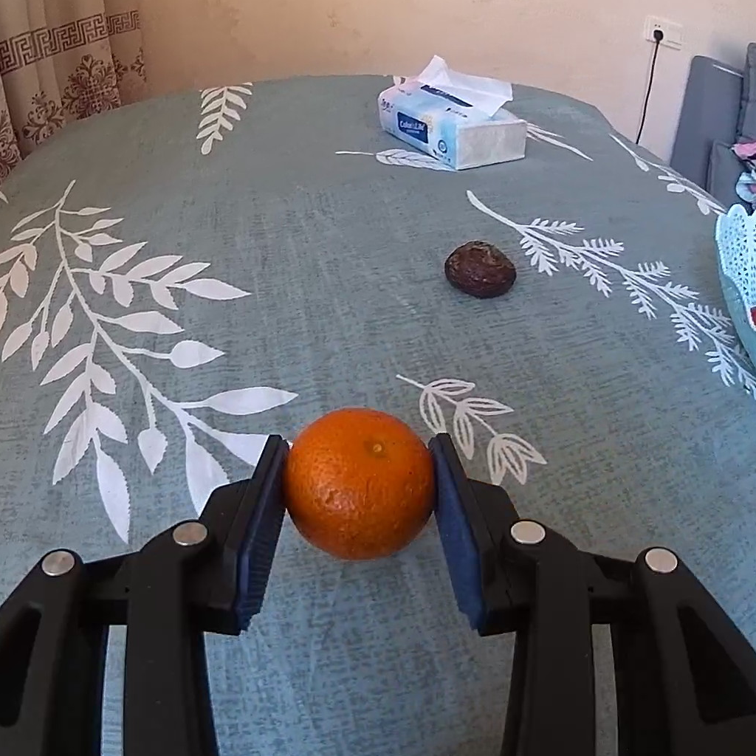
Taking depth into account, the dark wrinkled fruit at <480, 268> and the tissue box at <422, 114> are 21 centimeters apart.
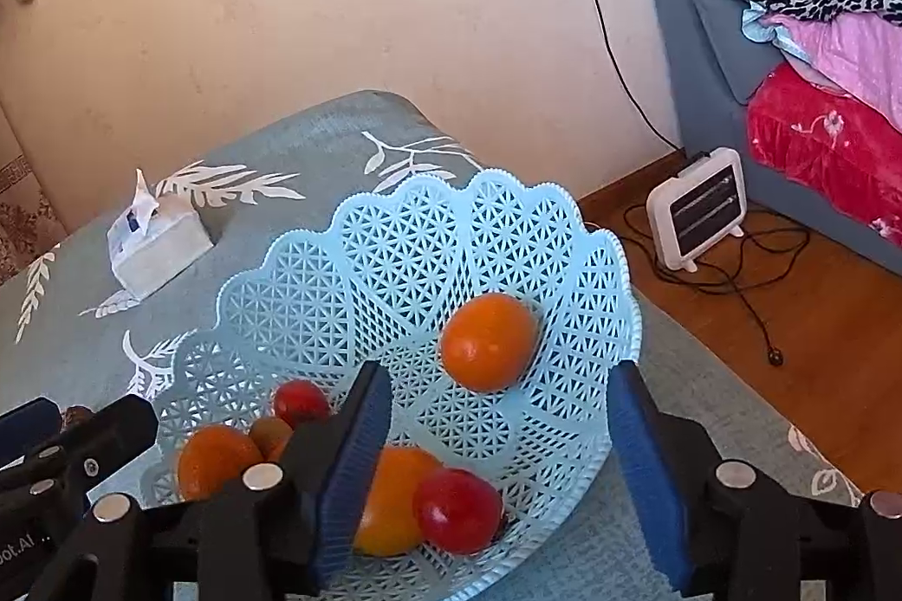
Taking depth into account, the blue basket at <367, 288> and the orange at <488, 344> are 10 centimeters apart.
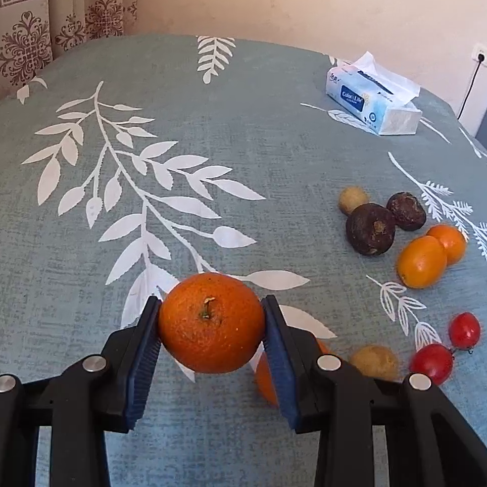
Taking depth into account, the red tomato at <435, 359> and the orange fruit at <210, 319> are 15 centimeters apart.
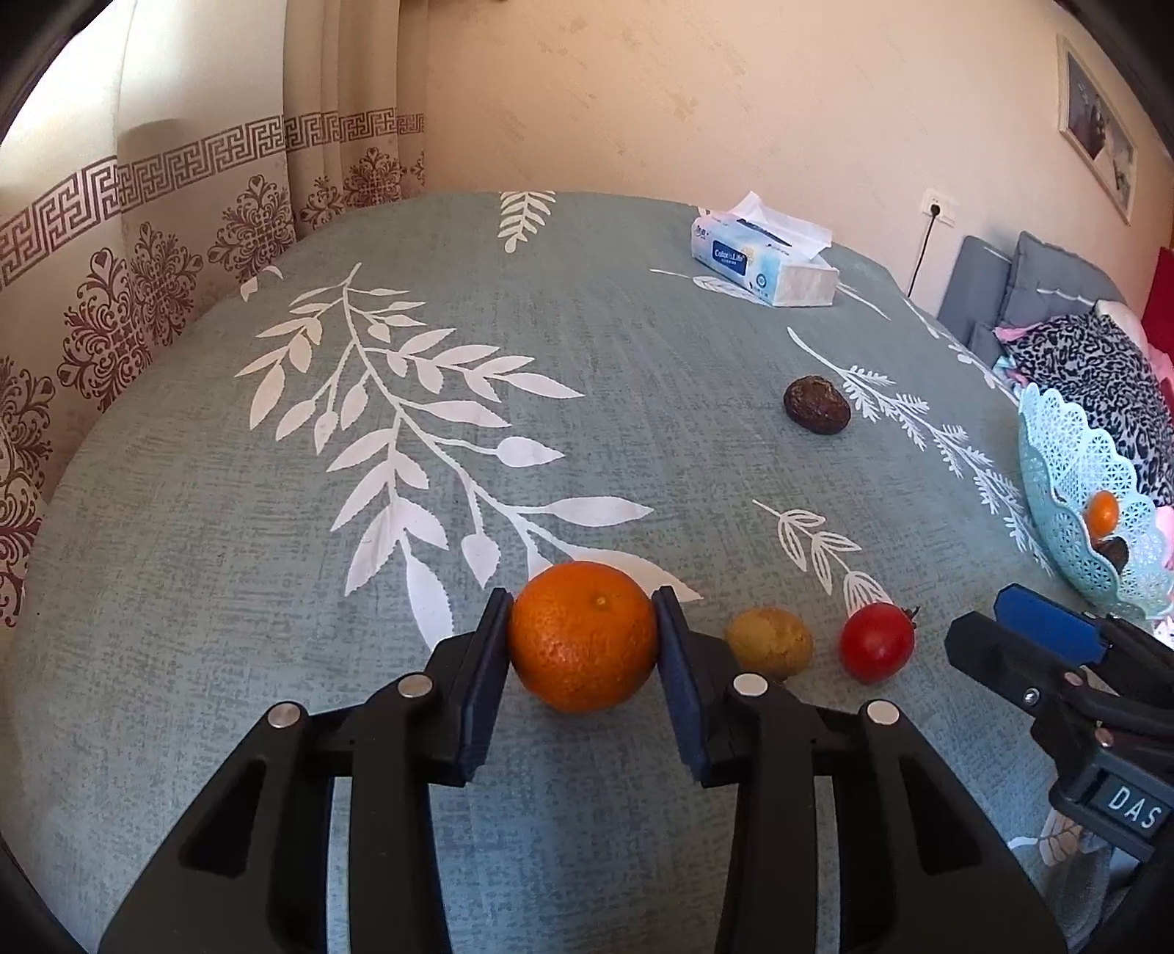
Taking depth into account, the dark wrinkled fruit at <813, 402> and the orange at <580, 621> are 19 centimeters apart.
